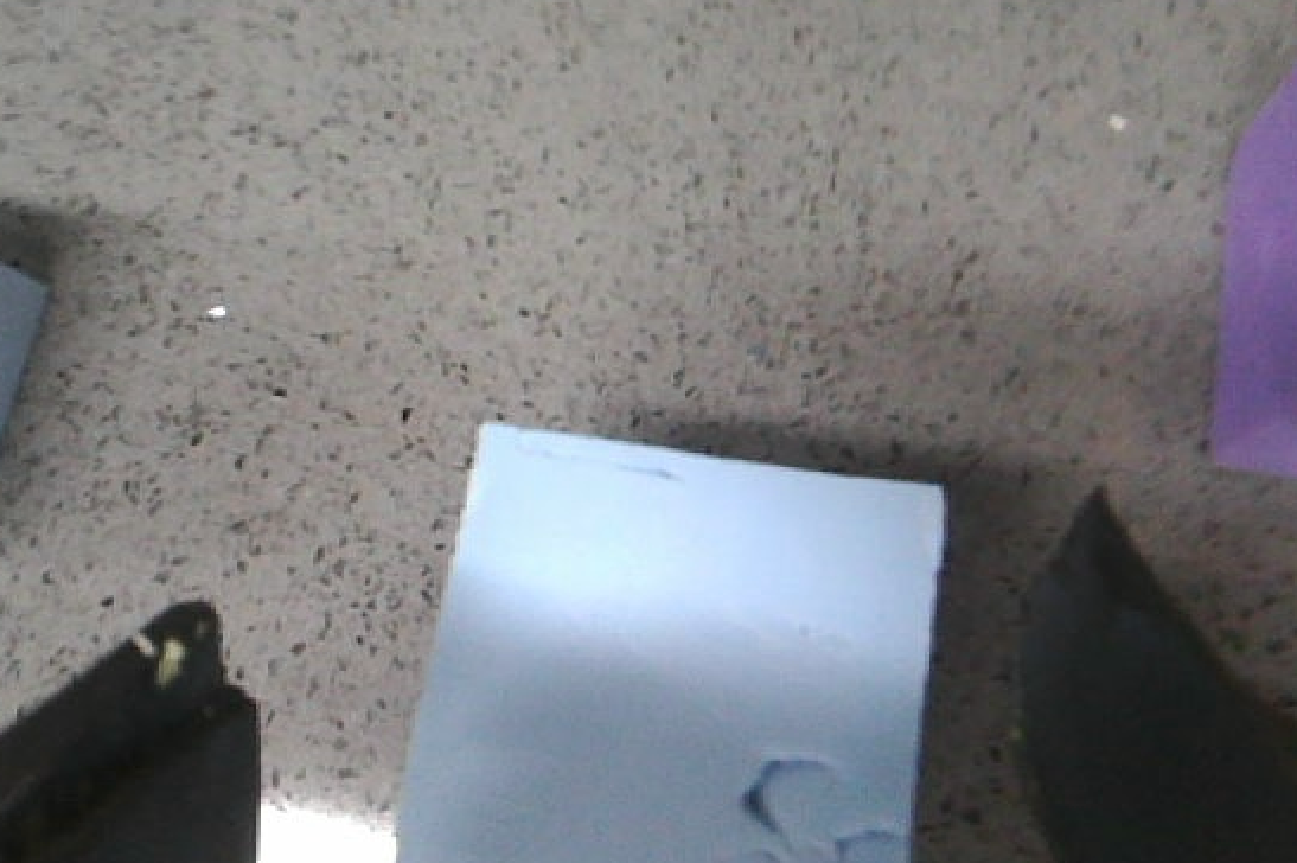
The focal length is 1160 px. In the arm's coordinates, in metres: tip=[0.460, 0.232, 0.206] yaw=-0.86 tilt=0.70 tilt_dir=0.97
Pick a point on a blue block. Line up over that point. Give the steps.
Blue block: at (665, 748)
Where the gripper would land: (678, 688)
Error right in the picture ≈ -0.002 m
Error up in the picture ≈ -0.007 m
Picture right, in the arm's axes = (cos(yaw), sin(yaw)) = (cos(-0.86), sin(-0.86)) = (0.652, -0.758)
Picture up, in the arm's axes = (-sin(yaw), cos(yaw)) = (0.758, 0.652)
Move = error right × picture right + error up × picture up = -0.002 × (0.652, -0.758) + (-0.007) × (0.758, 0.652) = (-0.007, -0.003) m
New position = tip + move = (0.460, 0.232) + (-0.007, -0.003) = (0.453, 0.229) m
Distance to move = √((-0.007)² + (-0.003)²) = 0.008 m
Lined up to begin with (within 0.02 m)? 0.008 < 0.02, so yes
